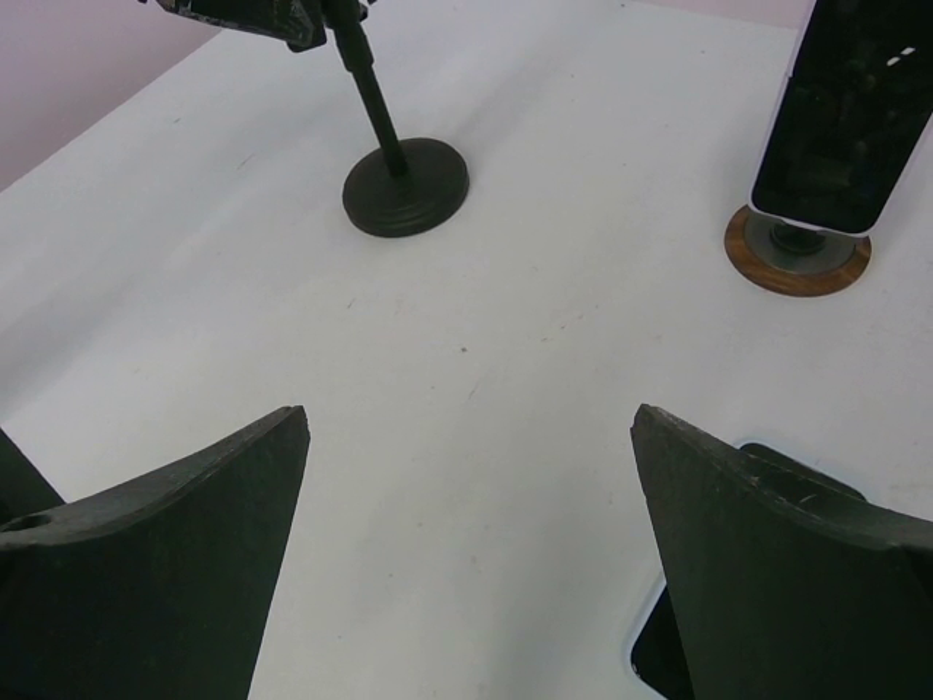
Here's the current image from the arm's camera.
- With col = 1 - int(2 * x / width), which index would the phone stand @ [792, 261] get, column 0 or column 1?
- Column 0.
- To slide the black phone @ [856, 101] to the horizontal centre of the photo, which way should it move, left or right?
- Left.
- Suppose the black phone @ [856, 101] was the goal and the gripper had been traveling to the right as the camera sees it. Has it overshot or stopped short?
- Stopped short.
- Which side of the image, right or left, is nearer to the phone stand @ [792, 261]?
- Right.
